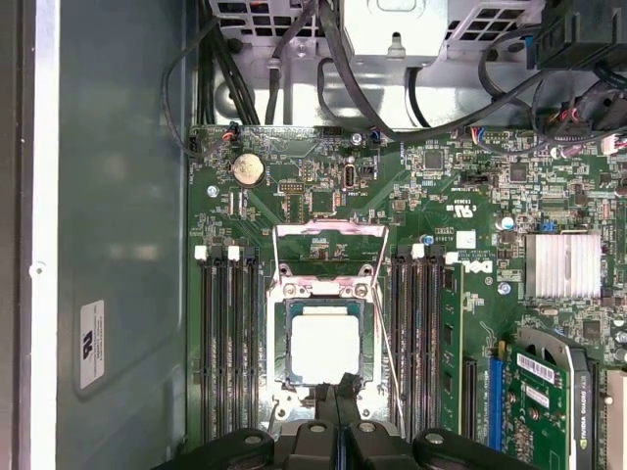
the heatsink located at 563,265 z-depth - 256 mm
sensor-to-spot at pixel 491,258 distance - 264 mm
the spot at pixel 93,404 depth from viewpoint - 148 mm
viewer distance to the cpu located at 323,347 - 252 mm
